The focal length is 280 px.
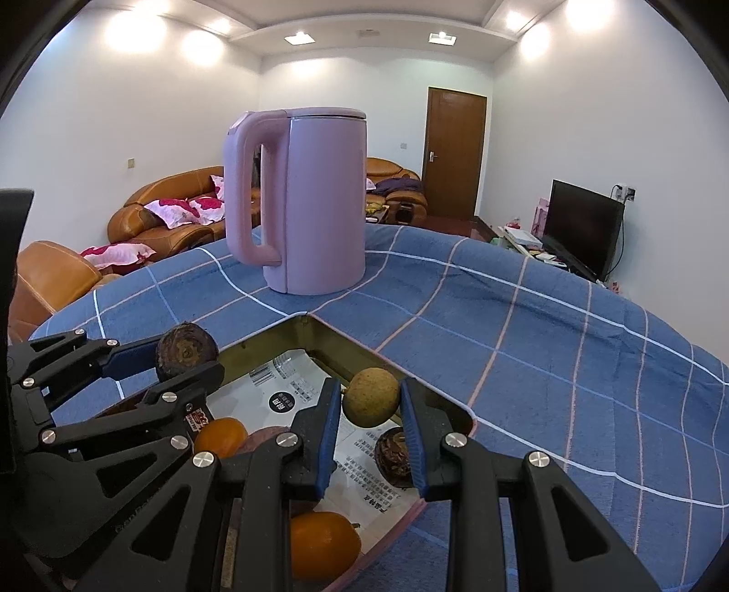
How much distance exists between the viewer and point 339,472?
146 mm

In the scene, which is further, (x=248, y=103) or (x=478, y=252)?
(x=248, y=103)

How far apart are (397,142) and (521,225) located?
7.291 feet

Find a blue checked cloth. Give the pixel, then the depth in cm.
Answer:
[547,346], 24.3 cm

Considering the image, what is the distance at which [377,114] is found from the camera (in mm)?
3297

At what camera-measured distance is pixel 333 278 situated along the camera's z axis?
1.069 ft

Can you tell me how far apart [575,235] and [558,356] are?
5.265 feet

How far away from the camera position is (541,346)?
245mm

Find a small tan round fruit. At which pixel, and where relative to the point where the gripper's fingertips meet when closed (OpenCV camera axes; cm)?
(370, 397), offset (0.0, -0.2, -2.0)

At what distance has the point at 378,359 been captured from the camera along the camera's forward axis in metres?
0.171

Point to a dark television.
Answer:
(581, 228)

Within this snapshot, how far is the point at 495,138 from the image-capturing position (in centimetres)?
298.5

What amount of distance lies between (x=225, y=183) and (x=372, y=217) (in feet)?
6.003

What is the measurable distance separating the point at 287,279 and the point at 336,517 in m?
0.263

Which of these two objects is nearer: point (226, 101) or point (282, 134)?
point (282, 134)

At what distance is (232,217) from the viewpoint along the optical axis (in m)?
0.230

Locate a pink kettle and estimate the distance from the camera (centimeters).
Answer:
(305, 201), 26.9 centimeters

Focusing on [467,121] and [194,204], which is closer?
[194,204]

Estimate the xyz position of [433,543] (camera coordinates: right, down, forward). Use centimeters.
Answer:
(3.5, 12.2, 10.8)

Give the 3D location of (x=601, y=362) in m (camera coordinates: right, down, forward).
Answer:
(0.243, 0.051, 0.212)

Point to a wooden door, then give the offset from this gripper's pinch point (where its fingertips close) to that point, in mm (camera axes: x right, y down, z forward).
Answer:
[454, 150], offset (1264, -2410, 3327)

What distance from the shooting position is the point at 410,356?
238mm
